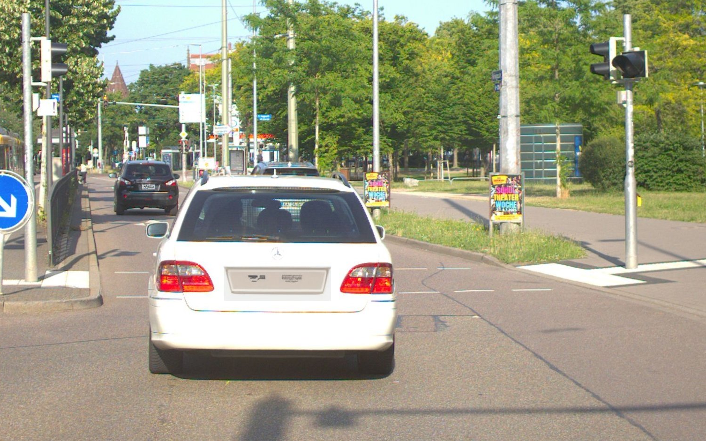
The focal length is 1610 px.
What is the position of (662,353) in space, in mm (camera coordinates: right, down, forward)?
(2451, 1046, 12775)

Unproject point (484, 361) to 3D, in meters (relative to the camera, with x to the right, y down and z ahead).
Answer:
(1.03, 1.09, 12.59)

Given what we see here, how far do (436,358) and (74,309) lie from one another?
5202 millimetres

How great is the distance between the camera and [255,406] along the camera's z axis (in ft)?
33.3

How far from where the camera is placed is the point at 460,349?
524 inches

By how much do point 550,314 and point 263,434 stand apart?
25.1ft

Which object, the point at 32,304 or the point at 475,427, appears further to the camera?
the point at 32,304

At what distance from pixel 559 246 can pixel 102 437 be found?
16454mm

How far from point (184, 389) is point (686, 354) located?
4.26 metres

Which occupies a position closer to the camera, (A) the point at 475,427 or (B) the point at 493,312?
(A) the point at 475,427

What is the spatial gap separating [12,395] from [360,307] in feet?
7.71

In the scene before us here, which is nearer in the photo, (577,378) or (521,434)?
(521,434)

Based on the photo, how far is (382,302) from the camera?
10.5 metres

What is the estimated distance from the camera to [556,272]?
2186 centimetres

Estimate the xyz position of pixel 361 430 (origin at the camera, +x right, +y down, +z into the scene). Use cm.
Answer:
(5, 121, 933)

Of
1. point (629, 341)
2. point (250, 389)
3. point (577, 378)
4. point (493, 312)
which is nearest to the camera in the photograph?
point (250, 389)

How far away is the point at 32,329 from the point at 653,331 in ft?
18.4

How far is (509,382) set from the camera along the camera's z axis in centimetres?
1136

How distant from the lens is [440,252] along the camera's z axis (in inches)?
1039

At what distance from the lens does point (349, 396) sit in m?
10.6

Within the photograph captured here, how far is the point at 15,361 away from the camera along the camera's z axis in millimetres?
12199

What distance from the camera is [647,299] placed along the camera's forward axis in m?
17.8

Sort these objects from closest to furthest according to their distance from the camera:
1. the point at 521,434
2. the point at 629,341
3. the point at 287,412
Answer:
the point at 521,434 < the point at 287,412 < the point at 629,341
